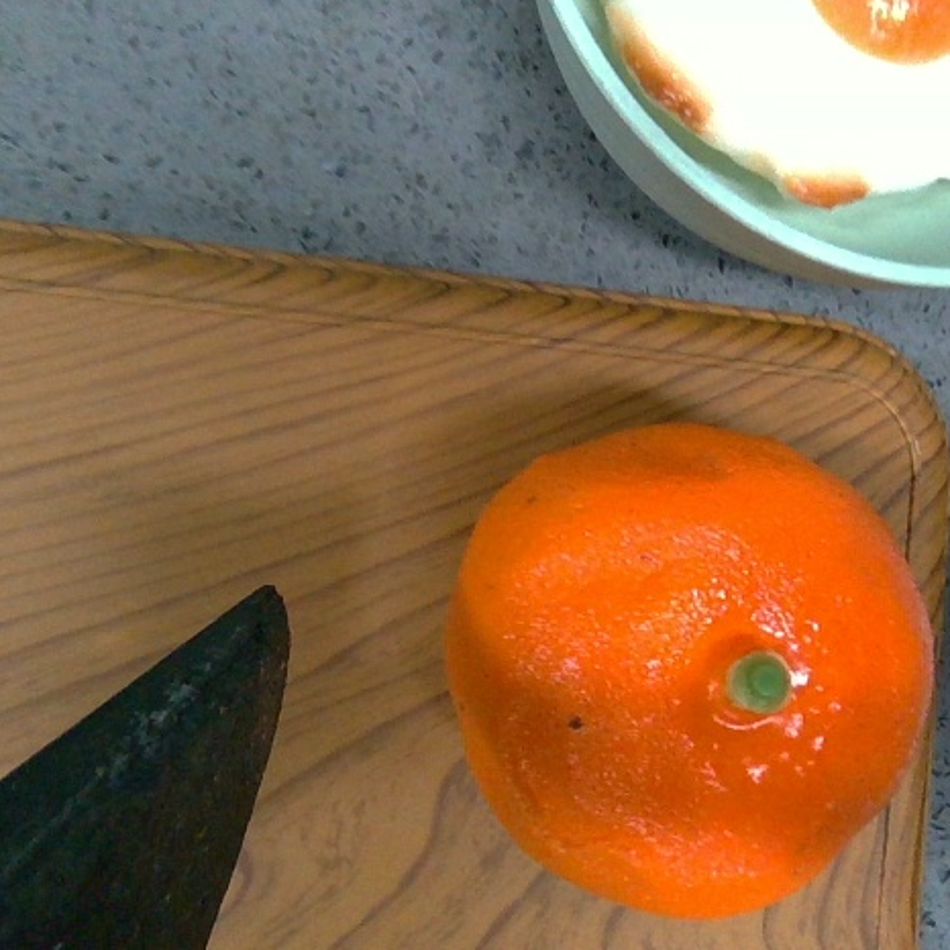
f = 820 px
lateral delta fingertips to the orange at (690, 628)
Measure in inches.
0.3in right.

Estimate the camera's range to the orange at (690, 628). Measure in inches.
Approx. 3.9in.

